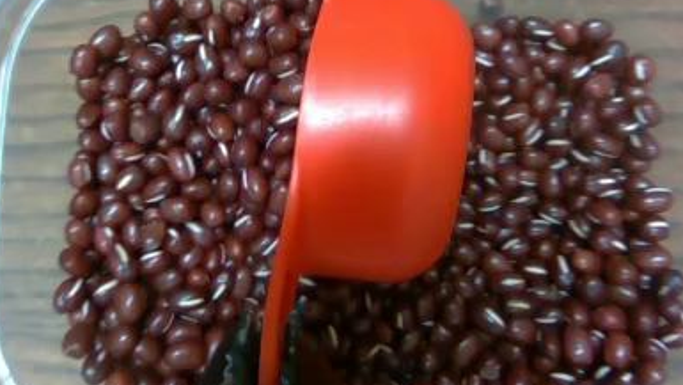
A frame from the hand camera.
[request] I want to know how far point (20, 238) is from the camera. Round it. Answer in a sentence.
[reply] From the lens, point (20, 238) is about 16 cm away.
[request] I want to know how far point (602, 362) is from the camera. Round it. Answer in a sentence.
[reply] From the lens, point (602, 362) is about 13 cm away.
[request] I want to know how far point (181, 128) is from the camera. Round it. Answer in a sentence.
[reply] From the lens, point (181, 128) is about 13 cm away.
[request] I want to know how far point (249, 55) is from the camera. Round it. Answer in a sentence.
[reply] From the lens, point (249, 55) is about 12 cm away.
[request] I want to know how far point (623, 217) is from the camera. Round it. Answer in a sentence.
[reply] From the lens, point (623, 217) is about 14 cm away.
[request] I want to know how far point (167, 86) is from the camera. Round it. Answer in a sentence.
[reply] From the lens, point (167, 86) is about 13 cm away.
